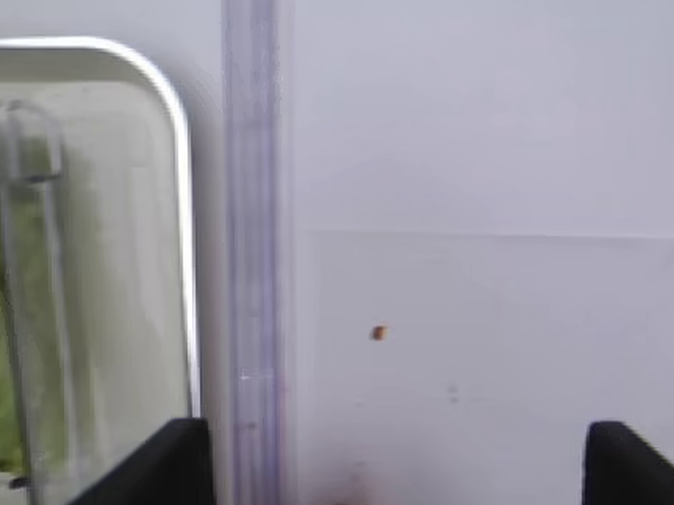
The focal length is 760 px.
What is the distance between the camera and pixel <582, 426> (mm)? The camera is 268 millimetres from pixel <582, 426>.
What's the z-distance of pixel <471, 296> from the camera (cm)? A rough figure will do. Estimated at 26 centimetres.
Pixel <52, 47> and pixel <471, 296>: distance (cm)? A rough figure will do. Looks like 15 centimetres.
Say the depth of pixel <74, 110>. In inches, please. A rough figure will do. 10 inches.
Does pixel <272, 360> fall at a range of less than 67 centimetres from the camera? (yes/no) yes
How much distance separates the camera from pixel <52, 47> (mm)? That's 237 millimetres.
